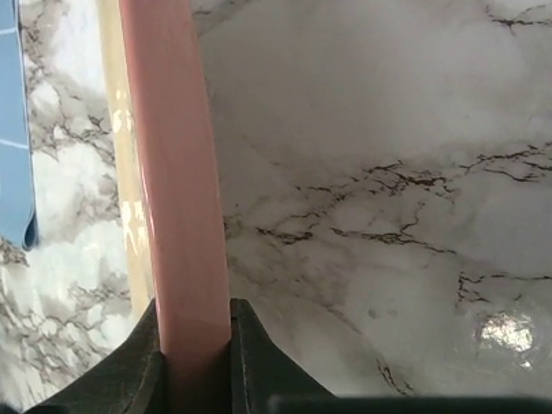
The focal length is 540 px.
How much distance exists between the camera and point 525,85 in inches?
6.03

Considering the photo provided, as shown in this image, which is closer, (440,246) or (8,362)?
(440,246)

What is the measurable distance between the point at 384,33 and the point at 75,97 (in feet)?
0.72

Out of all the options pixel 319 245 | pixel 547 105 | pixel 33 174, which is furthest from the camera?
pixel 33 174

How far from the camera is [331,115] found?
198mm

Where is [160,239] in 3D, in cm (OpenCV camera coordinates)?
(-2.2, 0.6, 9.9)

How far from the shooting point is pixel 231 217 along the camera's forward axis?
0.24 meters

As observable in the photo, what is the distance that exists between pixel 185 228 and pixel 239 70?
0.14m

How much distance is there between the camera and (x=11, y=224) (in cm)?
42.1

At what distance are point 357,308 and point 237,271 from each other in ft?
0.22

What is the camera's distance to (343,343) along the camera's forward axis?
209 millimetres

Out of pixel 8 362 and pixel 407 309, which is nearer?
pixel 407 309

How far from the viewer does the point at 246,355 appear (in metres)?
0.10

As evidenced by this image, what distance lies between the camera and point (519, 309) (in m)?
0.16

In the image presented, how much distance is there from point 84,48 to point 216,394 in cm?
26.6

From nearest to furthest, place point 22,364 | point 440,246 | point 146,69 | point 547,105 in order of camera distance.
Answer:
1. point 146,69
2. point 547,105
3. point 440,246
4. point 22,364

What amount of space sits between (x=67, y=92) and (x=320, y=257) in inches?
8.48

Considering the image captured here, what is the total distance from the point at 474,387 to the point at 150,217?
5.04 inches

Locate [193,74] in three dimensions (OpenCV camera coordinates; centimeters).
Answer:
(-1.6, -2.6, 10.4)

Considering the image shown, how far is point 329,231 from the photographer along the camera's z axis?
20.6cm

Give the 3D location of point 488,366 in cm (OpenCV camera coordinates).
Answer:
(6.6, 5.0, 17.1)

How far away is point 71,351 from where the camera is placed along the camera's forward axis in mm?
396

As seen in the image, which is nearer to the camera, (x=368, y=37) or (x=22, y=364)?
(x=368, y=37)
